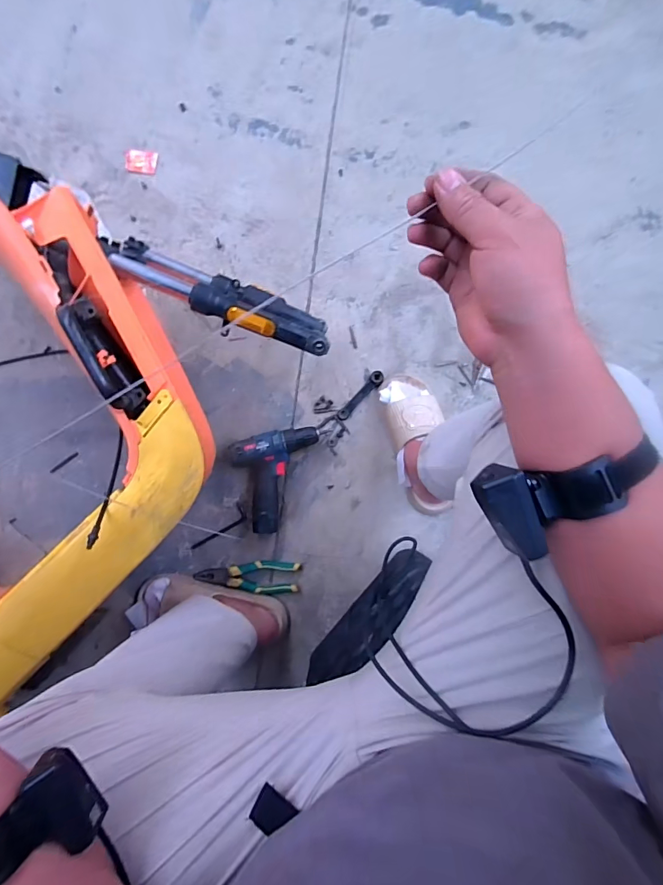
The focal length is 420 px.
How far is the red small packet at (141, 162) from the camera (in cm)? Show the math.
Opposite edges: (124, 162), (158, 162)
True span across the line of sight ≈ 7.4 cm
Span in the image = 158 - 124 = 34 px
Depth = focal length · true span / span in the image = 420 · 7.4 / 34 = 91.4 cm
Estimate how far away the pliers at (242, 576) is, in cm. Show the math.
Opposite edges: (193, 577), (298, 586)
True span across the line of sight ≈ 21.2 cm
Span in the image = √((298 - 193)² + (586 - 577)²) = 105 px
Depth = focal length · true span / span in the image = 420 · 21.2 / 105 = 84.8 cm
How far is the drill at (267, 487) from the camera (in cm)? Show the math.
Opposite edges: (273, 431), (273, 533)
True span across the line of sight ≈ 20.7 cm
Span in the image = 533 - 431 = 102 px
Depth = focal length · true span / span in the image = 420 · 20.7 / 102 = 85.2 cm
